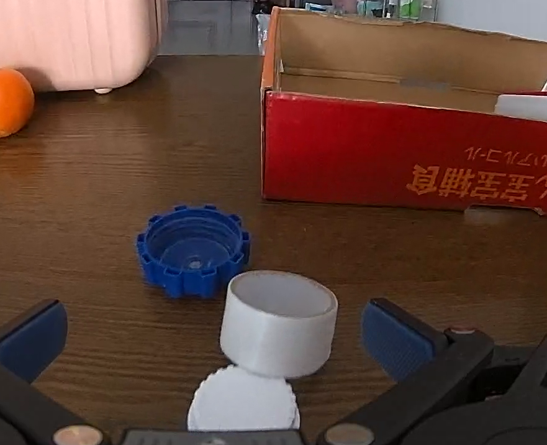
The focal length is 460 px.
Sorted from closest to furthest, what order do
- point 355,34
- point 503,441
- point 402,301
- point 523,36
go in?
point 503,441
point 402,301
point 355,34
point 523,36

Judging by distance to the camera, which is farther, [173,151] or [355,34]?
[355,34]

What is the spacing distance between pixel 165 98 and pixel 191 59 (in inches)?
4.25

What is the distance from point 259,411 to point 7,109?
0.965 ft

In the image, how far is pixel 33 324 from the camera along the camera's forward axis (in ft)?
0.35

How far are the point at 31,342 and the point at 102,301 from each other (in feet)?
0.34

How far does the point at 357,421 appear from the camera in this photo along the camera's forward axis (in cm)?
6.8

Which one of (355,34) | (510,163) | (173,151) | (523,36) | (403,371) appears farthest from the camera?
(523,36)

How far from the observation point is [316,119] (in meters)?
0.24

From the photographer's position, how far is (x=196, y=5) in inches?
154.06

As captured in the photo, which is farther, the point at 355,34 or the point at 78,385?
the point at 355,34

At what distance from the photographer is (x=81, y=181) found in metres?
0.28

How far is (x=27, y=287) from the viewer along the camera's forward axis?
0.21m

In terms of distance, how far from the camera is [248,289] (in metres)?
0.18

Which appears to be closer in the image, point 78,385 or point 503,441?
point 503,441

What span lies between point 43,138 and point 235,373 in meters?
0.26

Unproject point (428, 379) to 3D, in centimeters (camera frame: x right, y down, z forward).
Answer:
(2.9, 2.9, 8.0)

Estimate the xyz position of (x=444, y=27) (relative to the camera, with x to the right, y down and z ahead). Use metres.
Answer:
(0.173, -0.186, 0.406)

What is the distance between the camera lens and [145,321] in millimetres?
198

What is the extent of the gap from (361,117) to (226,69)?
25.3cm

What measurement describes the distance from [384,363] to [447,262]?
133 millimetres

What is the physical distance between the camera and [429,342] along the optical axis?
10.1cm

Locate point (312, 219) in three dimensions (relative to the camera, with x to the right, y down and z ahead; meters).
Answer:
(0.022, -0.002, 0.264)
